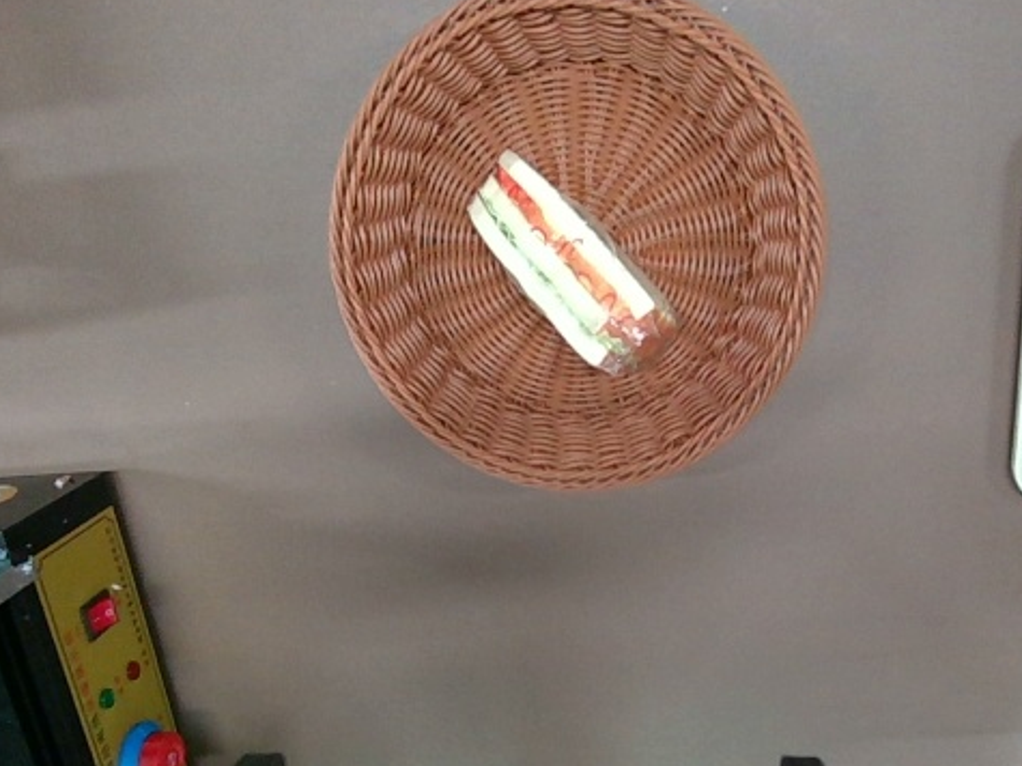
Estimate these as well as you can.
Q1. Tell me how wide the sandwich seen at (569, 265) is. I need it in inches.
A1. Approx. 2.0 inches.

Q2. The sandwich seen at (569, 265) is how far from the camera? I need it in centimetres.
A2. Approx. 45.2 centimetres.

